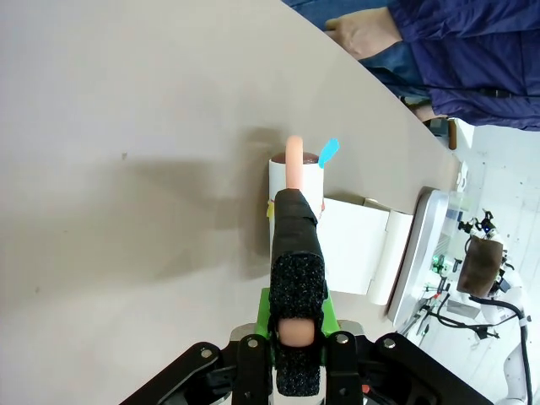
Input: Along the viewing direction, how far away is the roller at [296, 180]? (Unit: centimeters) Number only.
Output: 19.5
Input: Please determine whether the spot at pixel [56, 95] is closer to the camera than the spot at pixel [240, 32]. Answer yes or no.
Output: Yes
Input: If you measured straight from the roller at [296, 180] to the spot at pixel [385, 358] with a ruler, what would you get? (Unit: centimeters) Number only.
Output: 12.7
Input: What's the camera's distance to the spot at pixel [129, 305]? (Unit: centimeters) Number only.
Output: 18.9
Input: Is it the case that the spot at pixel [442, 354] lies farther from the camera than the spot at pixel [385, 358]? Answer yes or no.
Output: Yes
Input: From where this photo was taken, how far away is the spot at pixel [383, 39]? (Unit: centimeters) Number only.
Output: 40.9
